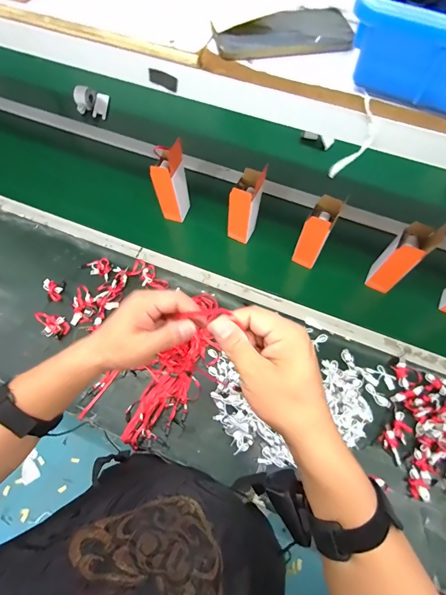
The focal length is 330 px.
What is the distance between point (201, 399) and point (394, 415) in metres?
0.429

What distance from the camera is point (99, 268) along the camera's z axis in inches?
34.82

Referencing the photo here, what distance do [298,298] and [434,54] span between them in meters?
0.772

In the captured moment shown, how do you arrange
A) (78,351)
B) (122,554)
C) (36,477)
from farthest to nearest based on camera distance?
(36,477) → (78,351) → (122,554)

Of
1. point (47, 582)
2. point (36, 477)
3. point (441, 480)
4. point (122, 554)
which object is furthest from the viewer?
point (36, 477)

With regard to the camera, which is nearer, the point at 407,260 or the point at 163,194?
the point at 407,260

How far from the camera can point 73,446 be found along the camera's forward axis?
1.400m

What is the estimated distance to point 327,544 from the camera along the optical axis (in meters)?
0.281

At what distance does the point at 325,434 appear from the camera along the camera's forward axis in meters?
0.278

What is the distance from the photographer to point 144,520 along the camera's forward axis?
0.328m

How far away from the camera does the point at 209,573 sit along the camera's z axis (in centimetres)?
29.5

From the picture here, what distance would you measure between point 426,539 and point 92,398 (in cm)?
73.3

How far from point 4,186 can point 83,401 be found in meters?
0.991

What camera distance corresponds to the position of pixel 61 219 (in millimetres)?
974

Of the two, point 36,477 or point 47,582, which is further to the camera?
point 36,477

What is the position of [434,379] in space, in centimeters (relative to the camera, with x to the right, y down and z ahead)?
(48.1, 18.6, 75.5)

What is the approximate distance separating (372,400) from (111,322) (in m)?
0.634

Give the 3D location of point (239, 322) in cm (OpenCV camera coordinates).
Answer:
(1.5, 2.3, 30.2)

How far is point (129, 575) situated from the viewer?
0.864 feet

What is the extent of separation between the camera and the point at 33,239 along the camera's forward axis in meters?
0.938

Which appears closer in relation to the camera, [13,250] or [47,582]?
[47,582]

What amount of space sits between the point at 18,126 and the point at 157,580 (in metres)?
1.440

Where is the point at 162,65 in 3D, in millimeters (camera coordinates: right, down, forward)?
(-74, -285, 408)
